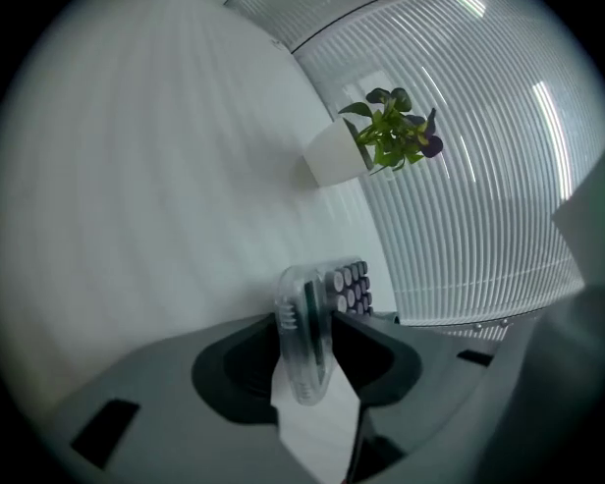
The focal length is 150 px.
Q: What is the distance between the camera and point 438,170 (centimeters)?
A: 25.8 centimeters from the camera.
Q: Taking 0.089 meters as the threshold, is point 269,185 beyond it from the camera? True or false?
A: true
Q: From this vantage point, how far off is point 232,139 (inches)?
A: Close to 4.0 inches.
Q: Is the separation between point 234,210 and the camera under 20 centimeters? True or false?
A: true
